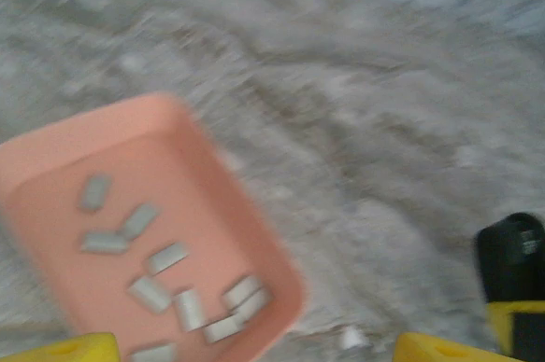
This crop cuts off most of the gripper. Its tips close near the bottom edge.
The tray at pixel (209,170) is positioned to the gripper's left.
The axial distance from the jaws to the tray at pixel (209,170) is 18.4 cm.
